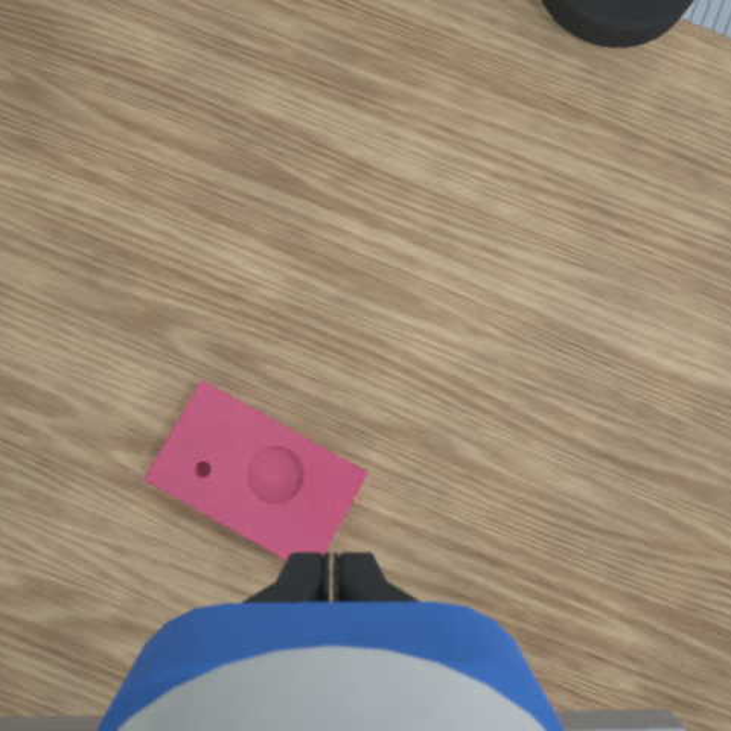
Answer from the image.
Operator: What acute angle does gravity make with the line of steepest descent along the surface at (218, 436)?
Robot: about 90°
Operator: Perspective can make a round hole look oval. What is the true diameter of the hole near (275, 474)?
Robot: about 1 inch
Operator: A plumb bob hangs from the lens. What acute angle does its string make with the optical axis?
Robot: about 7°
